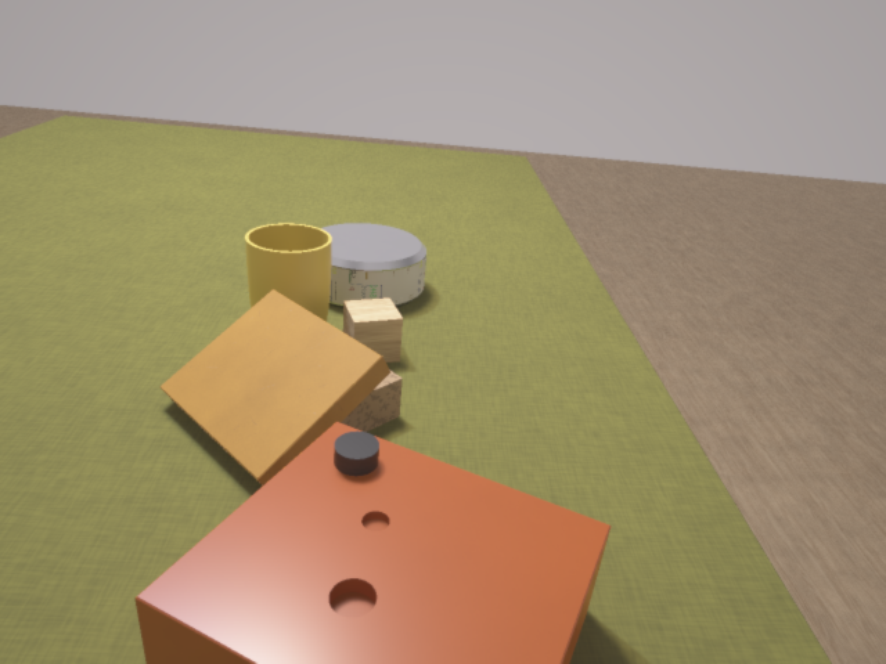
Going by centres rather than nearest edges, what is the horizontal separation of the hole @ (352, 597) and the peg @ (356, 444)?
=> 5.9 cm
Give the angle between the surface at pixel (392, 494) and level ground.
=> 0 degrees
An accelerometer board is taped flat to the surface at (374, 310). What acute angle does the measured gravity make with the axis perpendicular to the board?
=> 0 degrees
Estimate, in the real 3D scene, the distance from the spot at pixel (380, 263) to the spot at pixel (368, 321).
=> 7.1 cm
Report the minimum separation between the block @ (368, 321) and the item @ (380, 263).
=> 3.5 cm
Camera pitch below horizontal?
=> 27 degrees
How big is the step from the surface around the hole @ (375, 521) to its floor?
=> 0.3 cm
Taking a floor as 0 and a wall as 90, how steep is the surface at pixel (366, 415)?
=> 90 degrees
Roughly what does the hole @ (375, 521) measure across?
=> 0.9 cm
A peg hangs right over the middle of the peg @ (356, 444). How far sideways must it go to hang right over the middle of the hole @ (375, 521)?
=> 3.0 cm
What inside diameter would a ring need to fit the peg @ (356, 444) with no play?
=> 1.6 cm
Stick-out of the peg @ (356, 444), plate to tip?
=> 0.8 cm
